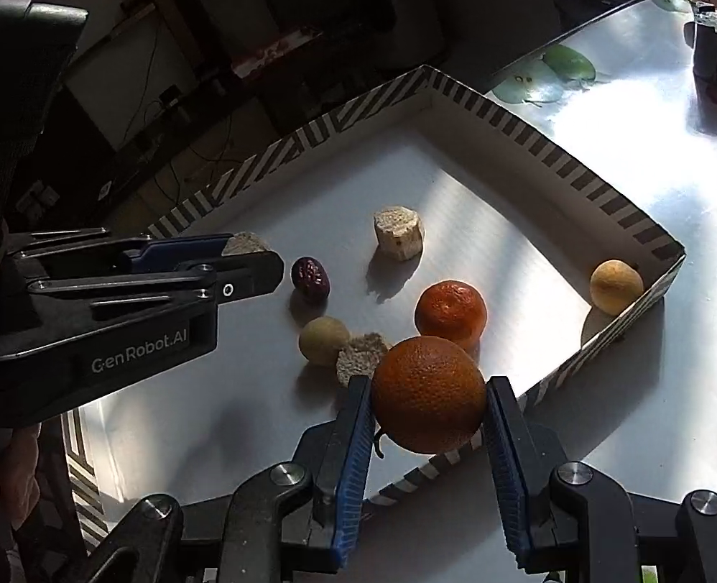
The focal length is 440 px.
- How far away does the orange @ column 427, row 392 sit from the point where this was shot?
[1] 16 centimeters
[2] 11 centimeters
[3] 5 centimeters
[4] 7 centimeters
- [2]
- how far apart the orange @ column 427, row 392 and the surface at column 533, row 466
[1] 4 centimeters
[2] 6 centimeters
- [1]
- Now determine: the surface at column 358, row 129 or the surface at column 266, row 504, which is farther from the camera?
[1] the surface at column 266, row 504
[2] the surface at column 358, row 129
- [2]
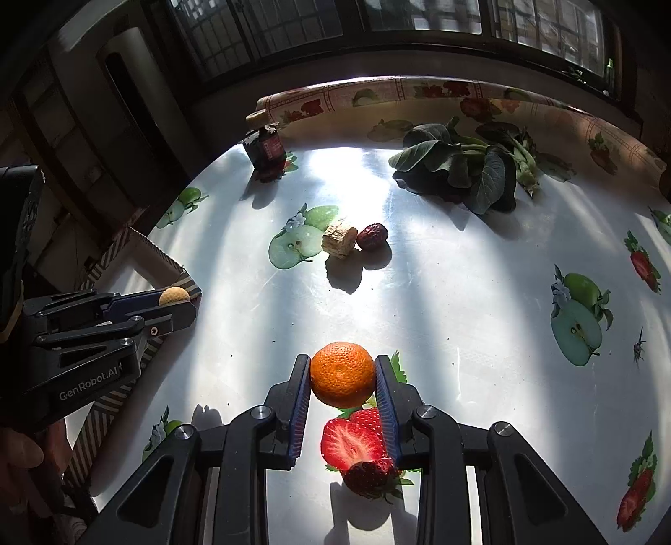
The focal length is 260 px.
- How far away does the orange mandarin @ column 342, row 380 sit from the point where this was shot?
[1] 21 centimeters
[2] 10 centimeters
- [2]
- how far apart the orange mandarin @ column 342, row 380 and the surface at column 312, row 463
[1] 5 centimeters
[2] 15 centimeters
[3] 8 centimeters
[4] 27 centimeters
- [3]
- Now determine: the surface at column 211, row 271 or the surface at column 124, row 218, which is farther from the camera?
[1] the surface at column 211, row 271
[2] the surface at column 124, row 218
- [2]
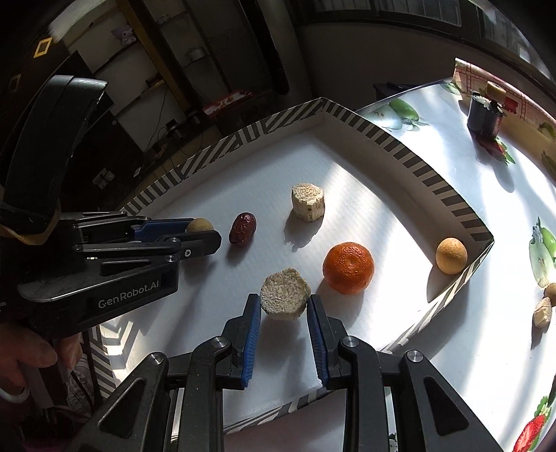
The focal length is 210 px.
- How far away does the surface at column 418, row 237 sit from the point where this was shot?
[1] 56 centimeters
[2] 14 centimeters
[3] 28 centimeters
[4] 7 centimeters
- [2]
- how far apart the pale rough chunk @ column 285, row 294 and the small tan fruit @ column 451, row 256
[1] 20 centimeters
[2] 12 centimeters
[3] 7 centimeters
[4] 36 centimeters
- [2]
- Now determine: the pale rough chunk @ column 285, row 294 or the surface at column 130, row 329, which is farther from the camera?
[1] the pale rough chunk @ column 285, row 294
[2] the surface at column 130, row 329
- [2]
